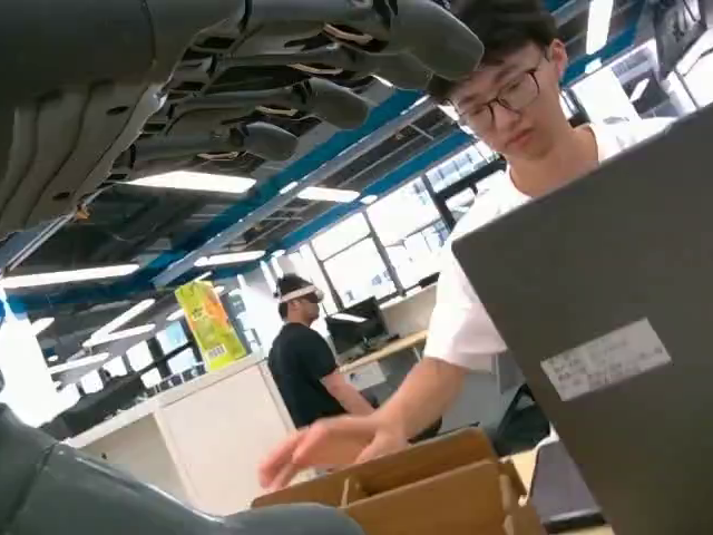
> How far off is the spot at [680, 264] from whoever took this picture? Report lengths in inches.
11.1in
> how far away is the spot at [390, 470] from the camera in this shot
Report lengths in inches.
12.7in
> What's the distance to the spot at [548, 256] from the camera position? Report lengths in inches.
11.8in
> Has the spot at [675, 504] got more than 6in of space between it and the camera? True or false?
True
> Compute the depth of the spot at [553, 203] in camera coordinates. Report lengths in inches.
11.4in
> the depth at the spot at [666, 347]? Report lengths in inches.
11.6in
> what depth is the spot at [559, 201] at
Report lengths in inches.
11.4in
